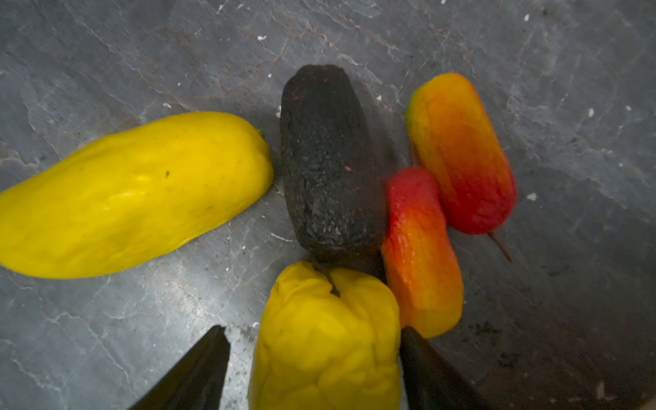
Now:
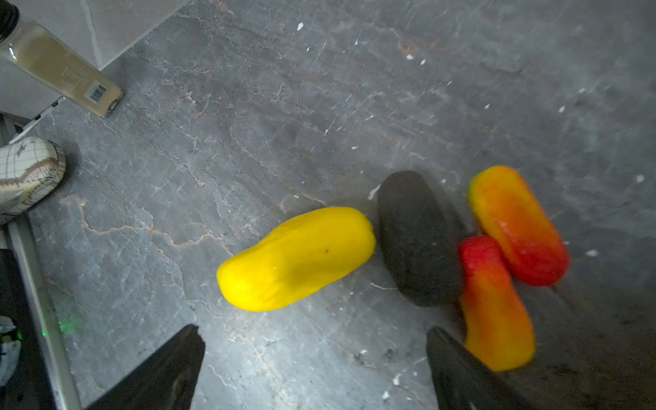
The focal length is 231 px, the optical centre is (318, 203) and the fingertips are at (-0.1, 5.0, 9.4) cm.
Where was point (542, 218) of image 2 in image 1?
[494, 144]
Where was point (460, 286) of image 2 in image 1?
[379, 233]
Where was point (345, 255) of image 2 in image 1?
[212, 185]
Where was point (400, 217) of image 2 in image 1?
[303, 127]
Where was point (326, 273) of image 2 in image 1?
[188, 217]
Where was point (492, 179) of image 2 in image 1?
[439, 88]
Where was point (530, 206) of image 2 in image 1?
[481, 126]
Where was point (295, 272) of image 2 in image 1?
[115, 211]
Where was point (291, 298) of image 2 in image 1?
[123, 256]
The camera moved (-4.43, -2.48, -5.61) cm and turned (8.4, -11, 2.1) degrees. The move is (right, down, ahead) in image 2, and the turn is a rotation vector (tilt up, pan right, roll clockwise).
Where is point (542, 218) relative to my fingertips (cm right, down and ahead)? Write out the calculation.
Match in image 1: (494, 144)
Lens distortion: small
Corrected for the turn = (494, 144) rotated by (-8.4, 11, -2.1) degrees = (567, 163)
Disparity in y = 163 − 218 = -55 px
Pixels from centre = 163 − 203 = -40 px
Depth = (focal length × move down − pixels from centre × move ahead) / disparity = (231 × (-2.48) − (-40) × (-5.61)) / (-55) = (-572.88 − 224.4) / (-55) = -797.28 / (-55) = 14.5 cm
Right of the camera = (x − centre x) × depth / focal length = (542 − 318) × 14.5 / 231 = 14.1 cm
Down from the camera = (y − centre y) × depth / focal length = (218 − 203) × 14.5 / 231 = 0.9 cm
Offset = (right, down, depth) − fingertips = (14.1, 0.9, 14.5) − (-0.1, 5.0, 9.4) = (14.2, -4.1, 5.1) cm
Between the fingers? no
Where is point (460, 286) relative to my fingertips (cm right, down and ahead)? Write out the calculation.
Match in image 1: (379, 233)
Lens distortion: small
Corrected for the turn = (379, 233) rotated by (-8.4, 11, -2.1) degrees = (434, 269)
Disparity in x = 434 − 460 = -26 px
Pixels from centre = 434 − 318 = 116 px
Depth = (focal length × move right − pixels from centre × move ahead) / disparity = (231 × (-4.43) − 116 × (-5.61)) / (-26) = (-1023.33 − (-650.76)) / (-26) = -372.57 / (-26) = 14.3 cm
Right of the camera ≈ 8.9 cm
Down from the camera ≈ 4.8 cm
Offset = (right, down, depth) − fingertips = (8.9, 4.8, 14.3) − (-0.1, 5.0, 9.4) = (9.0, -0.2, 4.9) cm
Between the fingers? no
